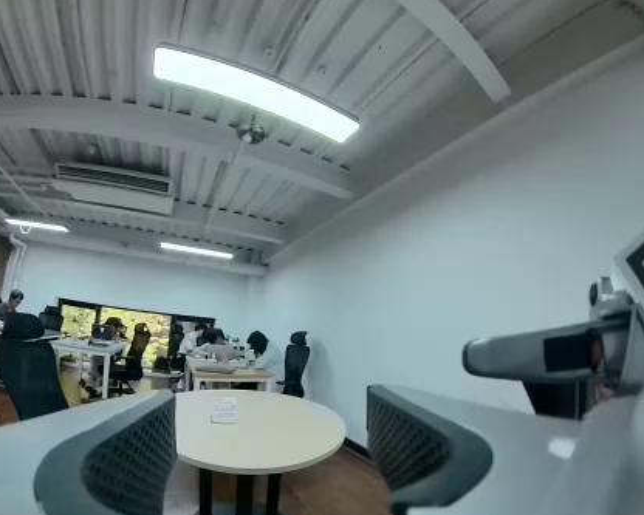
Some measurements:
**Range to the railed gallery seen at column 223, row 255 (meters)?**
No railed gallery visible

**how far is the point at column 141, row 109 from the point at column 308, row 344 in real life
Measure in meters.**
3.11

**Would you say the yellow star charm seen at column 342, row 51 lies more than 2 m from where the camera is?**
Not visible

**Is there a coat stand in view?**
No

**The point at column 167, row 173 further away than the point at column 101, row 215?**
No

**Find any table and give the pixel.**
column 287, row 443

